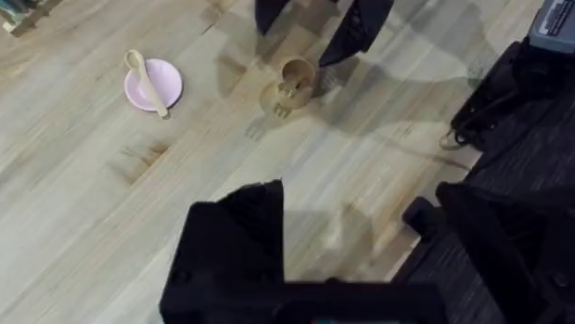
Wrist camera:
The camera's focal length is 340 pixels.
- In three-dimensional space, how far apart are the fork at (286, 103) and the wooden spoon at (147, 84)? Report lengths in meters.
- 0.200 m
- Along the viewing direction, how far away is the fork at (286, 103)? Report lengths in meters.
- 0.490 m
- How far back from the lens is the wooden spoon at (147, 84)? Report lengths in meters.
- 0.482 m
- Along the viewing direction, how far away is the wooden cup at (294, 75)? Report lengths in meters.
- 0.495 m
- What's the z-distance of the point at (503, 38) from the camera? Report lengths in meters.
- 0.583 m
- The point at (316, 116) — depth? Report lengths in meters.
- 0.512 m
